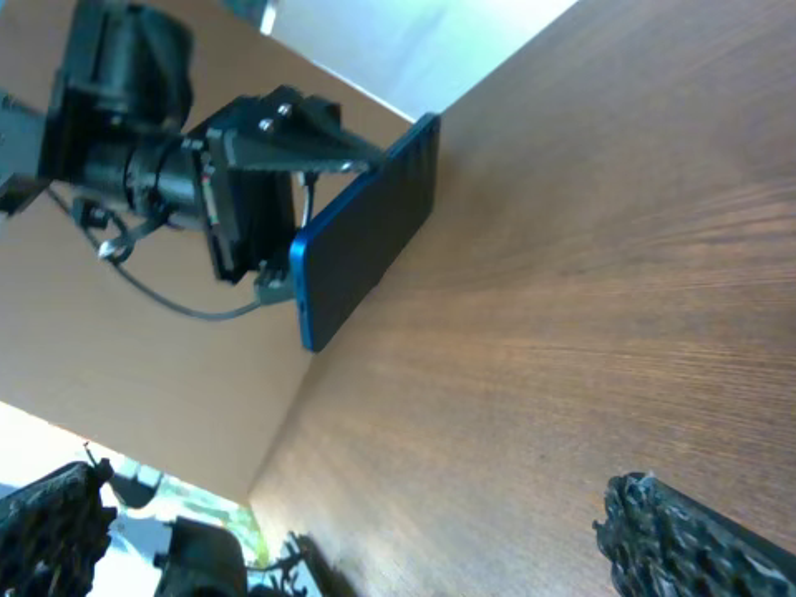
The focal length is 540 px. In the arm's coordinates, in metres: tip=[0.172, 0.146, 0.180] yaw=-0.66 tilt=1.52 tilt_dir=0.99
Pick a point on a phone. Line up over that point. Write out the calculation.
Phone: pixel (350, 242)
Going straight down, the gripper lands: below the picture
Error right in the picture ≈ -0.035 m
Error up in the picture ≈ 0.189 m
Picture right, in the arm's axes = (cos(yaw), sin(yaw)) = (cos(-0.66), sin(-0.66)) = (0.790, -0.613)
Picture up, in the arm's axes = (-sin(yaw), cos(yaw)) = (0.613, 0.790)
Move = error right × picture right + error up × picture up = -0.035 × (0.790, -0.613) + 0.189 × (0.613, 0.790) = (0.088, 0.171) m
Goal = tip + move = (0.172, 0.146) + (0.088, 0.171) = (0.260, 0.317) m
Distance to move = √(0.088² + 0.171²) = 0.192 m
Lined up before the move (within 0.02 m)? 0.192 ≥ 0.02, so no
